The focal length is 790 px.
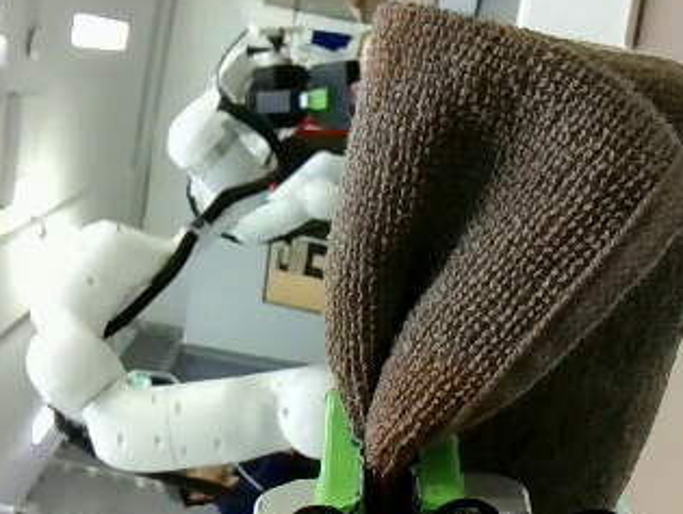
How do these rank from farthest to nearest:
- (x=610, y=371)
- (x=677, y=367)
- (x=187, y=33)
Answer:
(x=187, y=33), (x=677, y=367), (x=610, y=371)

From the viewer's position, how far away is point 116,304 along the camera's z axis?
103.0cm

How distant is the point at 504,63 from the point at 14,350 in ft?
14.008

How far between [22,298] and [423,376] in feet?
13.973

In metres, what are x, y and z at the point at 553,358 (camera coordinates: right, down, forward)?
(0.032, 0.016, 0.116)

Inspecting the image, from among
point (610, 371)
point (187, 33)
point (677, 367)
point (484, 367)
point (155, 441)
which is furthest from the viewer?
point (187, 33)

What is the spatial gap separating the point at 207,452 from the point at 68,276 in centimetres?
29.5

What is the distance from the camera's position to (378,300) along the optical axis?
123 millimetres

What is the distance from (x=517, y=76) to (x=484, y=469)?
0.217 feet

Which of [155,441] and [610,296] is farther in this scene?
[155,441]

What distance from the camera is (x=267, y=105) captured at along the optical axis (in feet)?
3.512

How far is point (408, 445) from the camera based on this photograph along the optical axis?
116mm

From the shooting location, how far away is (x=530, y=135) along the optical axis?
0.374ft

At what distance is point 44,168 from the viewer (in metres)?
3.983

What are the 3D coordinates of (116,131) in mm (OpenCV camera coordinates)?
(-1486, -811, 5022)

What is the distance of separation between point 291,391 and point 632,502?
1.671ft

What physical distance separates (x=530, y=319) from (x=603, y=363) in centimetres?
3.0

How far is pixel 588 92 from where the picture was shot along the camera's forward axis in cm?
11.0

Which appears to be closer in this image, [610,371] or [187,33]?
[610,371]

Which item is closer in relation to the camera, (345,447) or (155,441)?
(345,447)

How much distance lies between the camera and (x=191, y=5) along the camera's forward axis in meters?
5.250

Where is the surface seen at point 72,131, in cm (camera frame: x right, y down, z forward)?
(-153.7, -69.9, 430.5)

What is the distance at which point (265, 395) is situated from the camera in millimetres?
968
